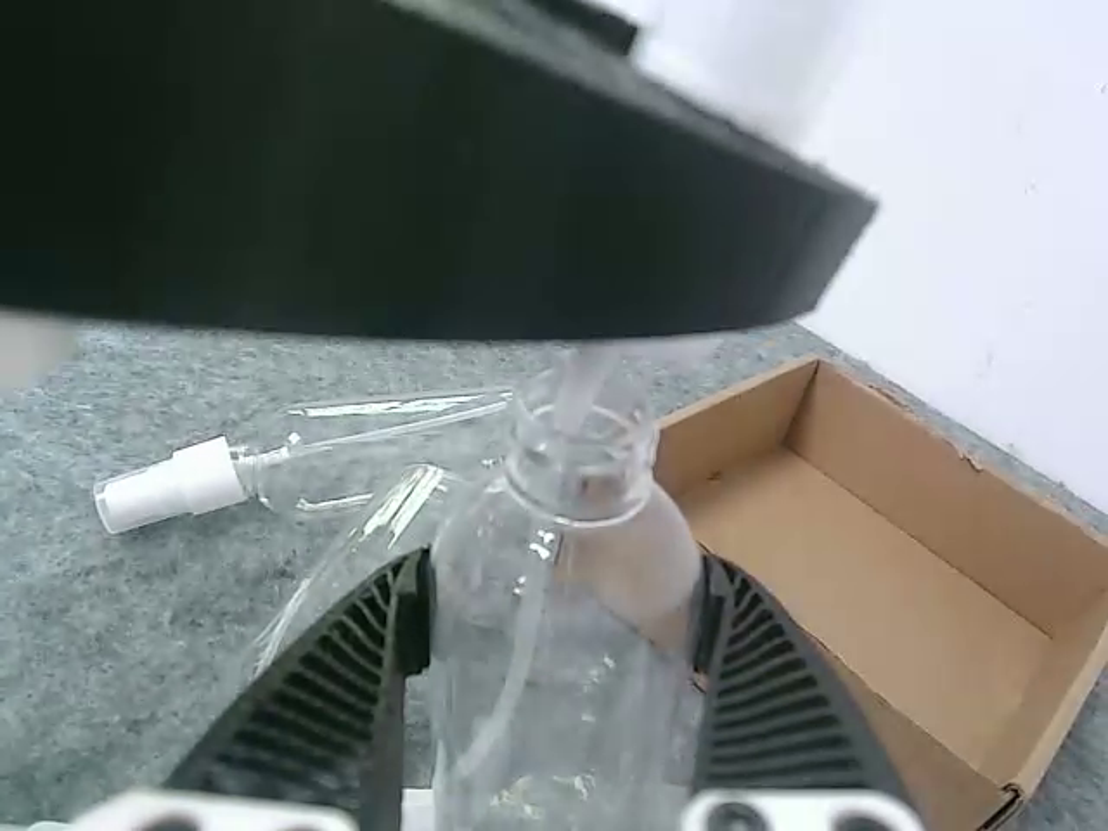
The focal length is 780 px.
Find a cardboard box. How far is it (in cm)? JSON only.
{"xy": [953, 592], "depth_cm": 33.8}
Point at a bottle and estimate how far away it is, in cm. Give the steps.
Position in the image: (314, 459)
Opposite edges: (102, 479), (487, 442)
Size in pixels = sqrt((487 - 102)**2 + (479 - 442)**2) = 387 px
Actual size ~ 14.4 cm
Distance = focal length * actual size / size in pixels = 780 * 14.4 / 387 = 29.0 cm
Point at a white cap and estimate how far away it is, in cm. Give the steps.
Position in the image: (198, 480)
Opposite edges: (159, 462), (176, 515)
Size in pixels = sqrt((176 - 159)**2 + (515 - 462)**2) = 56 px
Actual size ~ 1.9 cm
Distance = focal length * actual size / size in pixels = 780 * 1.9 / 56 = 26.5 cm
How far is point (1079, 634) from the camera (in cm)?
29.0
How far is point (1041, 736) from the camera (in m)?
0.214
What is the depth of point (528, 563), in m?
0.115
